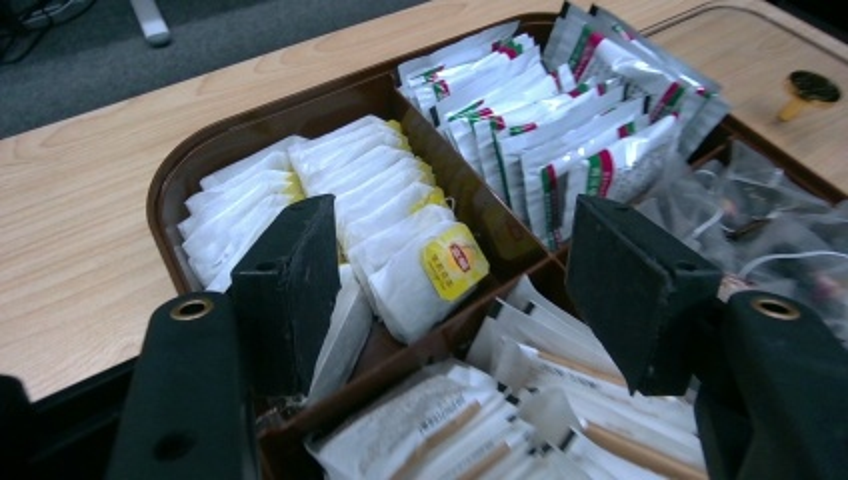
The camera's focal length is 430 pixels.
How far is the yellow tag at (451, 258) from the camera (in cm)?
19.3
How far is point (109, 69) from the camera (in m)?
1.241
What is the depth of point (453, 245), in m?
0.201
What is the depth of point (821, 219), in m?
0.175
